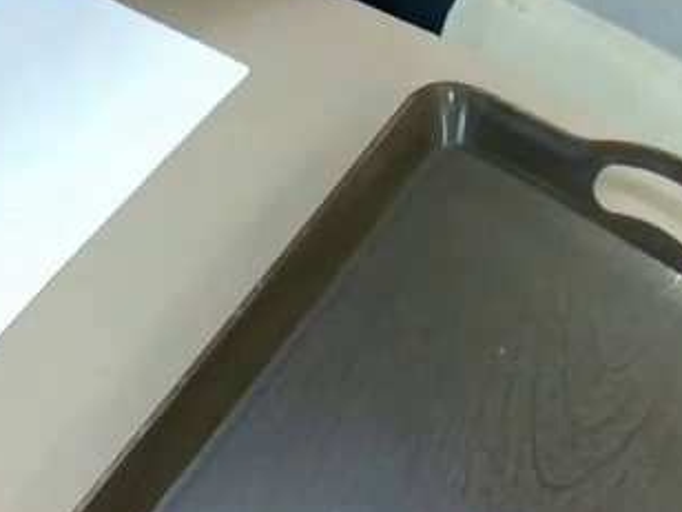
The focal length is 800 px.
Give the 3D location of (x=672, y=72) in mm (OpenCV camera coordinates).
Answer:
(757, -419, 1684)

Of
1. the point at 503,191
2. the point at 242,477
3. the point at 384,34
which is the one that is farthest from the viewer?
the point at 384,34

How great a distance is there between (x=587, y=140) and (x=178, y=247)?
213 mm

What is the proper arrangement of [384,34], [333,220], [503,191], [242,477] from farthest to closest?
[384,34], [503,191], [333,220], [242,477]

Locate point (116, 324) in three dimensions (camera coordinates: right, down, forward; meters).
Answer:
(-0.108, 0.033, 0.375)

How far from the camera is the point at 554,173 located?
39.9 centimetres

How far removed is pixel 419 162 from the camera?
0.41m

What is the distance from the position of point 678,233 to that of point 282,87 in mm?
229

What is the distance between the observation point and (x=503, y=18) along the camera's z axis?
174.2 cm

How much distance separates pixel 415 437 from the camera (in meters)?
0.34

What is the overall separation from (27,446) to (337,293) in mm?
163

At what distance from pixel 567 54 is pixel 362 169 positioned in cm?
145.9

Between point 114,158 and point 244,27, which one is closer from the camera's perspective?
point 114,158

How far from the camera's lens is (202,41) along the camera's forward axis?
1.530 ft

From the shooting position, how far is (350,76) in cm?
44.9

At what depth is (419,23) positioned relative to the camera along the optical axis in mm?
707

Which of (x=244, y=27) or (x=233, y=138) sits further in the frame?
(x=244, y=27)

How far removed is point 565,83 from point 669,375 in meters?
1.40

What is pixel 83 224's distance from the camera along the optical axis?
404 mm

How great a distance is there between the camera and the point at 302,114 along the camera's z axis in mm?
435

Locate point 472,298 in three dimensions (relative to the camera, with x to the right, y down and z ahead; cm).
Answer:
(6.2, 1.9, 37.3)

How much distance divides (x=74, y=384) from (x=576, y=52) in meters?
1.58
